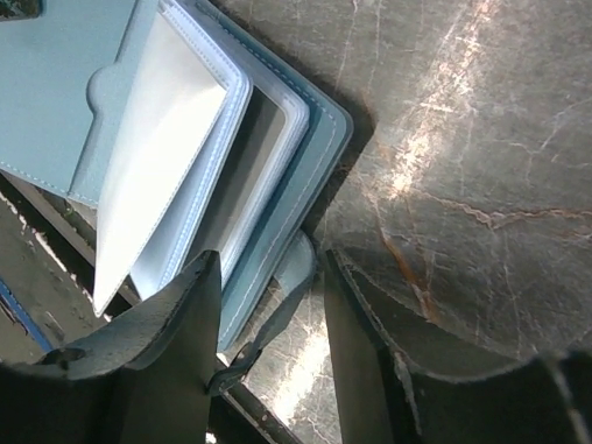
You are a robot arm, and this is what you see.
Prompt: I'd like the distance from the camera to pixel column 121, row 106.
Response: Around 18.8 cm

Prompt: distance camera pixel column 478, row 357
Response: Around 7.4 cm

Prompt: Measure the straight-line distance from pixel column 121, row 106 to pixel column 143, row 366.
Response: Around 14.5 cm

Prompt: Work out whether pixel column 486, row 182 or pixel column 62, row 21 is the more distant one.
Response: Pixel column 62, row 21

